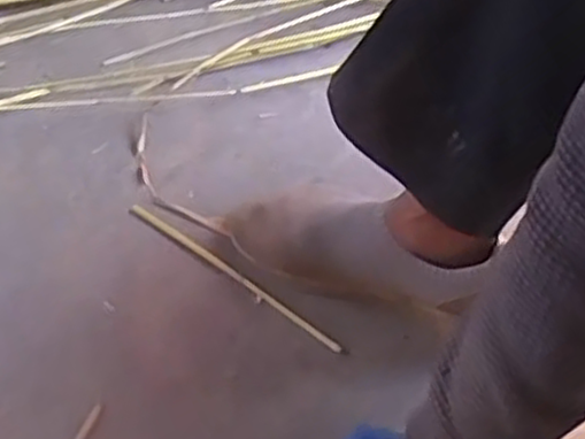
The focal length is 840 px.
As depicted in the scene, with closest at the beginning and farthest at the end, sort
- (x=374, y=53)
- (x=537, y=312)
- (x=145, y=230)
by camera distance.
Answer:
(x=537, y=312) → (x=374, y=53) → (x=145, y=230)

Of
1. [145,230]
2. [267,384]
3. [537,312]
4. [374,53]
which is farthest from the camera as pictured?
[145,230]

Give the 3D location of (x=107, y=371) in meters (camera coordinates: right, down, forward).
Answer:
(-0.152, 0.125, 0.712)

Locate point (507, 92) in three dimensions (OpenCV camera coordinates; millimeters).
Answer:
(145, -86, 561)

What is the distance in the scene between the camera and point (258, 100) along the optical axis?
88.6 centimetres

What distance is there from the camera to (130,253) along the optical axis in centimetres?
78.4

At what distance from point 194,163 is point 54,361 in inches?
9.31

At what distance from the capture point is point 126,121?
86.5 centimetres

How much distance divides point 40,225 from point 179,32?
0.871 feet

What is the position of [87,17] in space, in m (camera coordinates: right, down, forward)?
(-0.210, -0.209, 0.871)

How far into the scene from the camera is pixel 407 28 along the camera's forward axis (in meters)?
0.562

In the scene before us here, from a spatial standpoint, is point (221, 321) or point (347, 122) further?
point (221, 321)

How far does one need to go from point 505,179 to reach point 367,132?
10.8cm

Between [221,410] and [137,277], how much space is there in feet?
0.493

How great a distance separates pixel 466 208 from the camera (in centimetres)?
65.2

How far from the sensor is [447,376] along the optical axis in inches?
18.61

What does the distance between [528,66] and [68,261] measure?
17.77 inches

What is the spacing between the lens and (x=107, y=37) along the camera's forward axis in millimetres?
916

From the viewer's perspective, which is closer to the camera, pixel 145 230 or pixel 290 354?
pixel 290 354

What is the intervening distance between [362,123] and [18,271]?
353 mm

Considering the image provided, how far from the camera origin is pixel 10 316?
742 mm

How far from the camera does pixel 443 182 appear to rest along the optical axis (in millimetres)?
639

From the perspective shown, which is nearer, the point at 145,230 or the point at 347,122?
the point at 347,122
